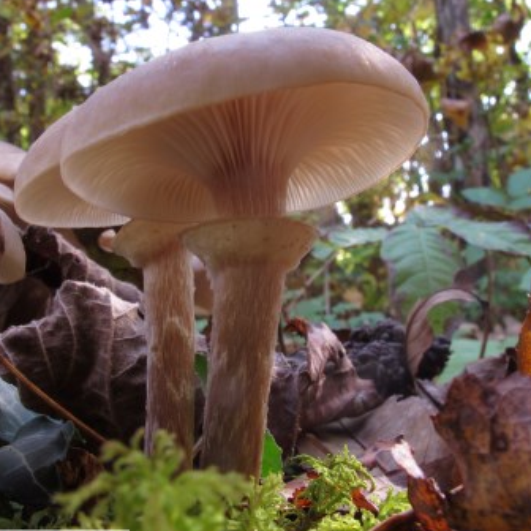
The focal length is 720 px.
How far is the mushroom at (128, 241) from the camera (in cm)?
18.2
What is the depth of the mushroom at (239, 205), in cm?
16.3
